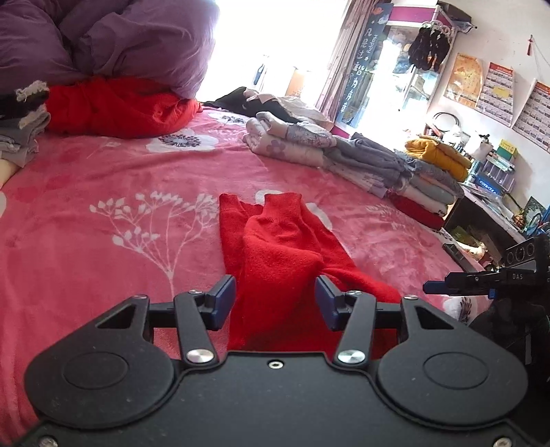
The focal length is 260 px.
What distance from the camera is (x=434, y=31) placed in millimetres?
1170

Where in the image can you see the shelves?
(495, 165)

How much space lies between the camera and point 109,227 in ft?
0.921

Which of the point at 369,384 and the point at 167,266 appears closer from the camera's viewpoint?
the point at 369,384

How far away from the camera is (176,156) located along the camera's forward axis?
1.629ft

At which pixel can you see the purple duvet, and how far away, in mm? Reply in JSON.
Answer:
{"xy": [113, 45], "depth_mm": 410}

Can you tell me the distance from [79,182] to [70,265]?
0.581 feet

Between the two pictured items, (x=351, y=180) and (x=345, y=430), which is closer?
(x=345, y=430)

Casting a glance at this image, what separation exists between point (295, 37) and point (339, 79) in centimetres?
136.2

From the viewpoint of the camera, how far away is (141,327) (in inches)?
2.74

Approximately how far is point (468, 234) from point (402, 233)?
1.017 m

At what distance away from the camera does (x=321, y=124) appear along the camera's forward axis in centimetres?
131.3

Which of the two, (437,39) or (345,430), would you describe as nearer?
(345,430)

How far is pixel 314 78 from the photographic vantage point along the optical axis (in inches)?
92.98

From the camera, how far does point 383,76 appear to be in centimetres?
190.0

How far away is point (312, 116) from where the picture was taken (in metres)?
1.287

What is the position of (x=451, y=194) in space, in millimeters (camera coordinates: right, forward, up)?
(548, 660, 84)

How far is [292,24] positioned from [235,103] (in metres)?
2.601

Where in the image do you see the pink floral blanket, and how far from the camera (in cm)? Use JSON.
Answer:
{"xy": [103, 193], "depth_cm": 32.5}

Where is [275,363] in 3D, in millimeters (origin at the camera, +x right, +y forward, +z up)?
(0, 60, -37)
